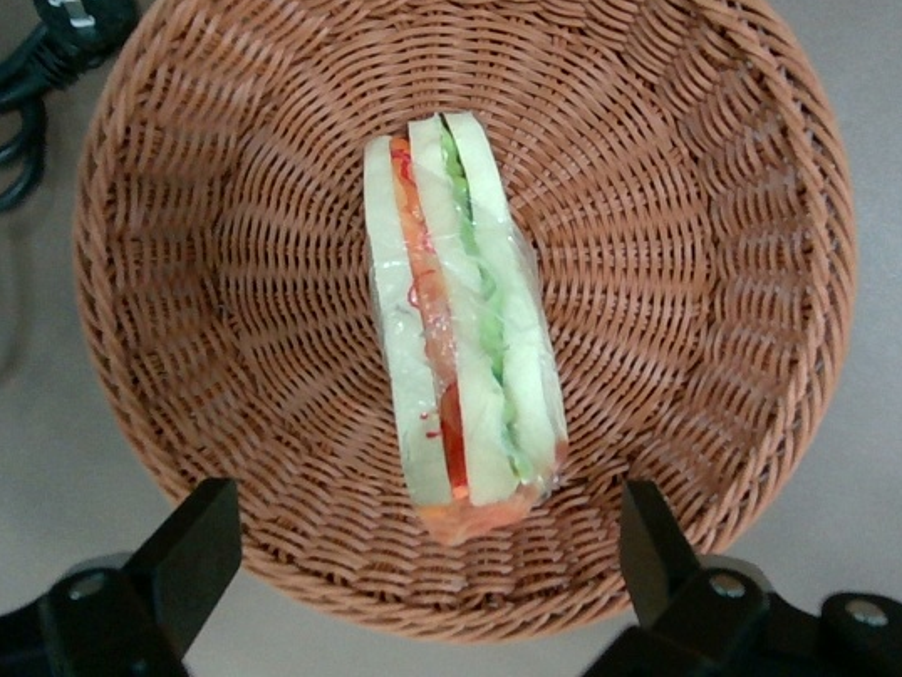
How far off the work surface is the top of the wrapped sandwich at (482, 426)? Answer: It reaches 12.7 cm.
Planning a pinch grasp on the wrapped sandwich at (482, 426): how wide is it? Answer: That'd be about 4.9 cm.
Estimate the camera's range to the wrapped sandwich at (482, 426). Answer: It's 17.8 cm away.
